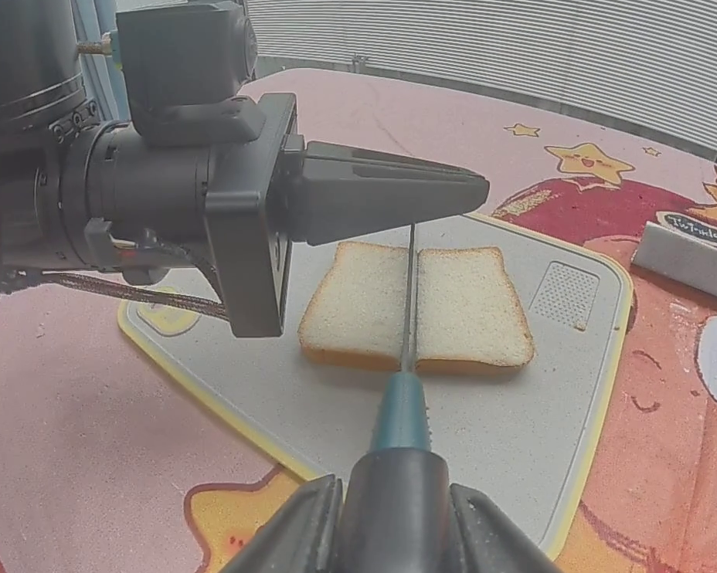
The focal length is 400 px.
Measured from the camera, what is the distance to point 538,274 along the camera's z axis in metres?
0.22

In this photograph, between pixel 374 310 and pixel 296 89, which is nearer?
pixel 374 310

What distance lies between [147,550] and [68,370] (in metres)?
0.12

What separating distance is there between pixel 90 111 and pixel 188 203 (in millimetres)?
63

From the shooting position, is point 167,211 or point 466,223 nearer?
point 167,211

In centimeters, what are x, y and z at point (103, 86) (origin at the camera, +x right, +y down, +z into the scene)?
(-111.0, -84.3, 146.4)

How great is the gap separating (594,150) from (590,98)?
506 millimetres

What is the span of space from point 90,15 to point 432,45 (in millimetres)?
1468

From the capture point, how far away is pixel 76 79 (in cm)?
11.5

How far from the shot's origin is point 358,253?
0.742 ft

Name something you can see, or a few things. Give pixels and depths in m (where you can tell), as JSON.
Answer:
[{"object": "knife", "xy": [404, 405]}, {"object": "cutting board", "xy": [498, 430], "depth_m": 0.153}, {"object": "bread", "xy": [472, 308], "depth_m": 0.185}]

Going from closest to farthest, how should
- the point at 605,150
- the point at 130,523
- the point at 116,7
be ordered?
the point at 130,523, the point at 605,150, the point at 116,7

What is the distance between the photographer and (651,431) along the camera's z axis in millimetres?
145

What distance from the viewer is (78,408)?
0.586 feet

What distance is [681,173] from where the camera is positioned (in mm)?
303

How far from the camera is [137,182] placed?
4.65 inches

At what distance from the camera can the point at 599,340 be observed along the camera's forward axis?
17.9 cm

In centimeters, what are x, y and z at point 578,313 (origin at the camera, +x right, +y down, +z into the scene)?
(11.5, 1.5, 19.3)
